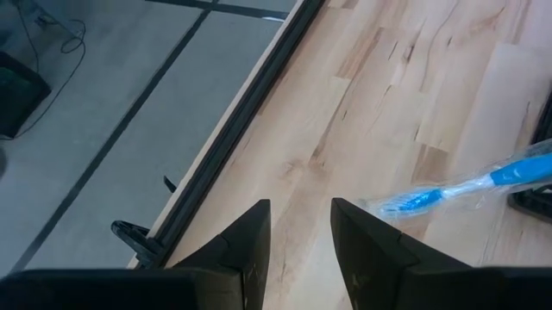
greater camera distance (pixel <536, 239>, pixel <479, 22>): Pixel <479, 22>.
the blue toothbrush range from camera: 14.7 centimetres.
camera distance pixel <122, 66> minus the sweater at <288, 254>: Not in this picture.
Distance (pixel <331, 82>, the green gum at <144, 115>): No green gum in view.
